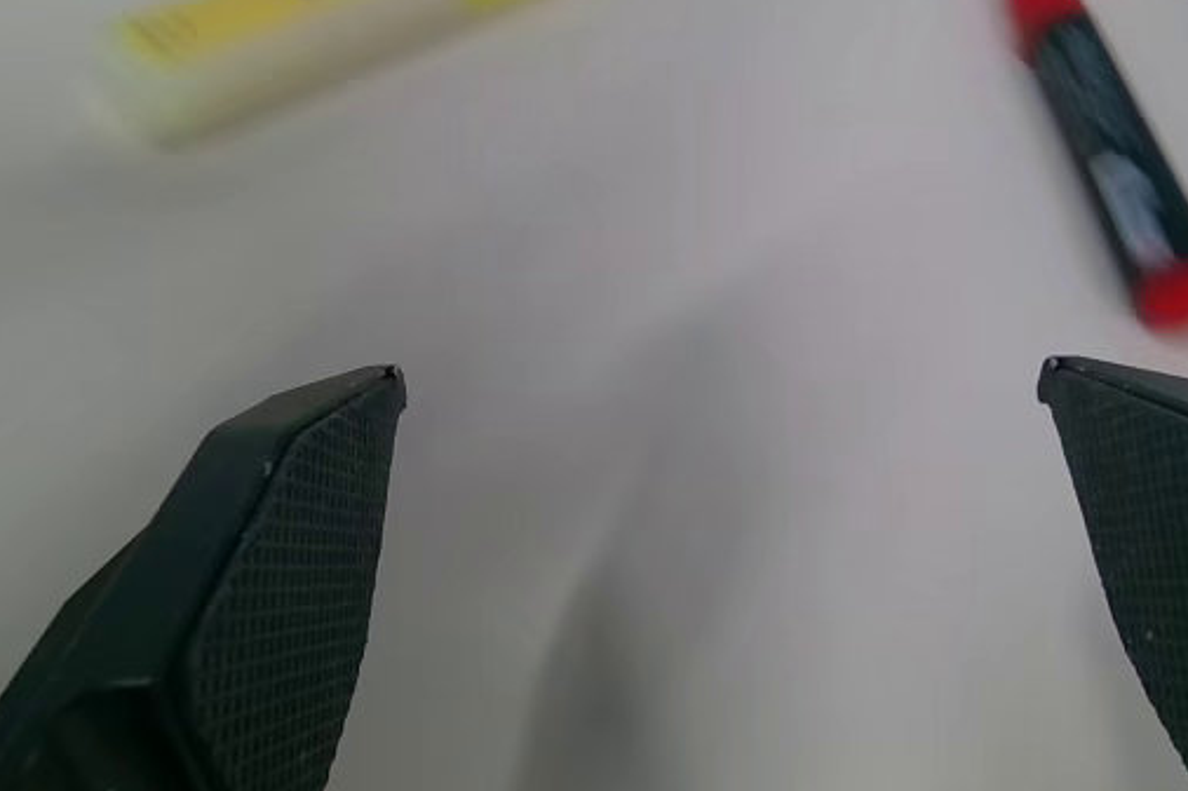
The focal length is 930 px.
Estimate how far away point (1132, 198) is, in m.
0.203
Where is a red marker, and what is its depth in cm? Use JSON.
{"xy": [1172, 271], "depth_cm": 19.0}
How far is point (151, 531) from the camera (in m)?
0.065
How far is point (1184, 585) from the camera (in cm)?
7.7
